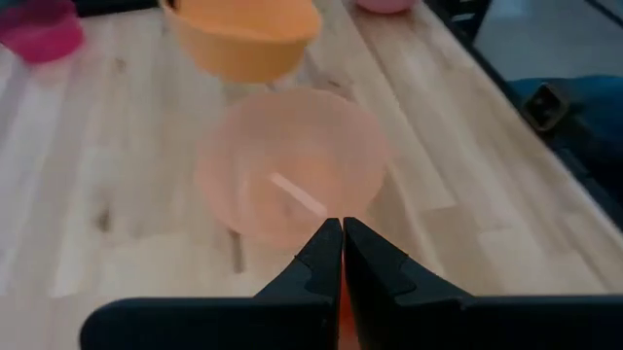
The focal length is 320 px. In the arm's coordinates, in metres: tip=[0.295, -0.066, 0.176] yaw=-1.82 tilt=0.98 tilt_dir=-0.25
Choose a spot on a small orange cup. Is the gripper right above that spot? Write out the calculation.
Small orange cup: at (260, 42)
Spot straight below the gripper: (327, 334)
Gap right in the image ~ -0.057 m
Gap up in the image ~ 0.213 m
Image right, in the arm's axes = (cos(yaw), sin(yaw)) = (cos(-1.82), sin(-1.82)) = (-0.247, -0.969)
Image up, in the arm's axes = (-sin(yaw), cos(yaw)) = (0.969, -0.247)
Move = gap right * image right + gap up * image up = -0.057 * (-0.247, -0.969) + 0.213 * (0.969, -0.247) = (0.220, 0.003) m
New position = tip + move = (0.295, -0.066) + (0.220, 0.003) = (0.515, -0.063) m
Length of the move = sqrt(0.220**2 + 0.003**2) = 0.220 m
Lined up (within 0.02 m)? 0.220 >= 0.02, so no
